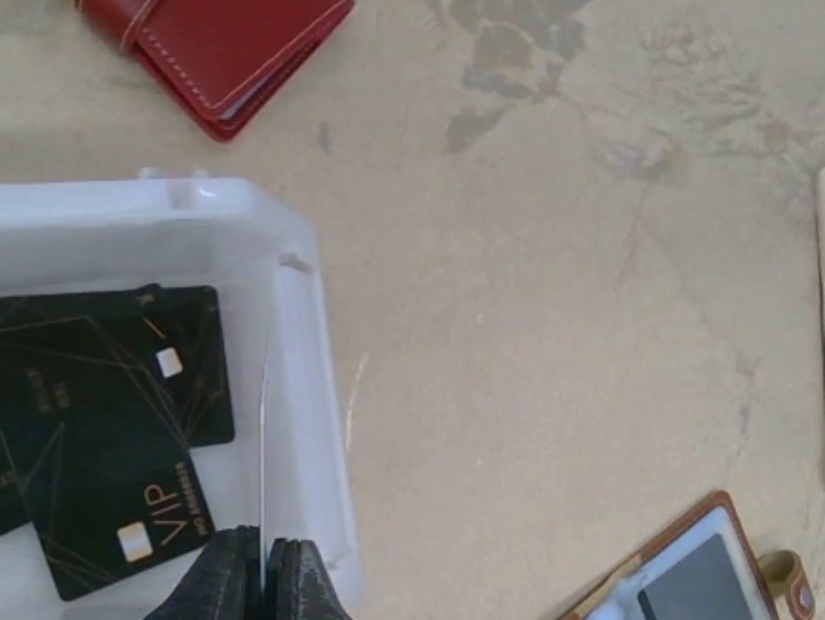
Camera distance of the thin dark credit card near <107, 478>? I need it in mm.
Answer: approx. 258 mm
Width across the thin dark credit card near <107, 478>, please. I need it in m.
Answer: approx. 0.051 m
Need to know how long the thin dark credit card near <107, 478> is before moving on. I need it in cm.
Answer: approx. 8.0 cm
